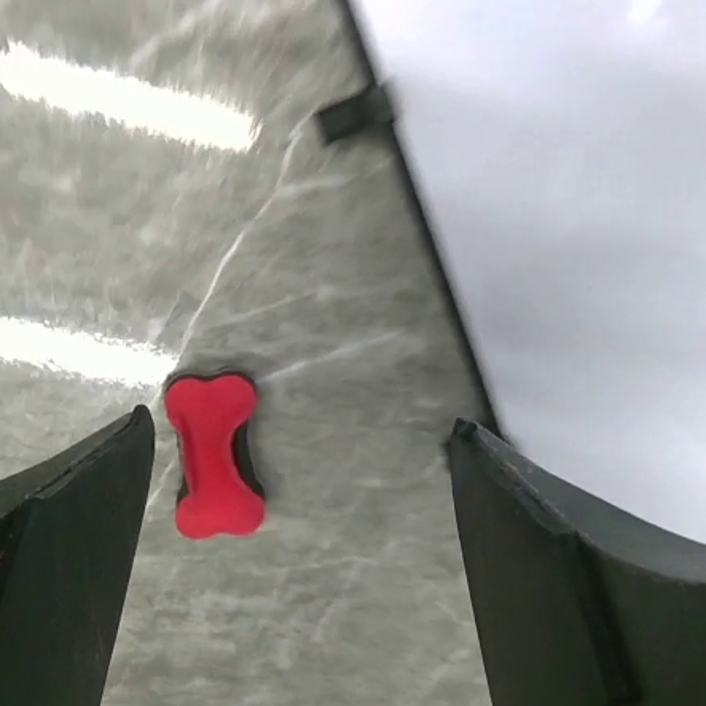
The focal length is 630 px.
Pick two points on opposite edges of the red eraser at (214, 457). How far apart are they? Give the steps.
Physical size ~ 6.8 cm
Endpoints: (209, 376), (219, 532)
Apparent size = sqrt((219 - 209)**2 + (532 - 376)**2) = 156 px
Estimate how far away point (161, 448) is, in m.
0.274
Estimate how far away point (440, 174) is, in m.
0.220
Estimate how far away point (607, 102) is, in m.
0.207
